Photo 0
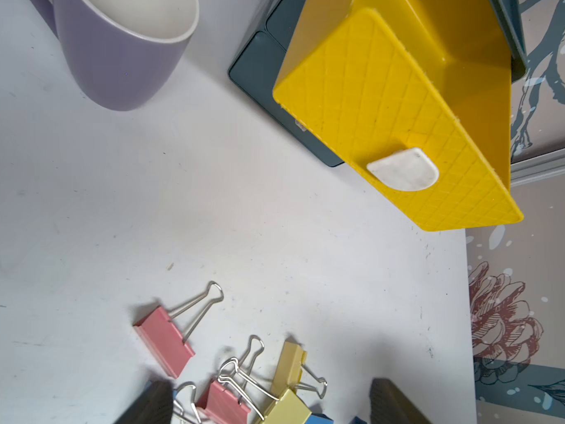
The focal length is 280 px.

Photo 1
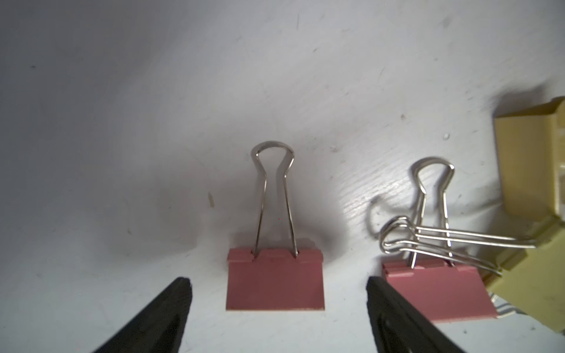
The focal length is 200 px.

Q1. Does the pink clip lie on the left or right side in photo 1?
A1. right

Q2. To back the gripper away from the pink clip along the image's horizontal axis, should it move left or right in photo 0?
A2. right

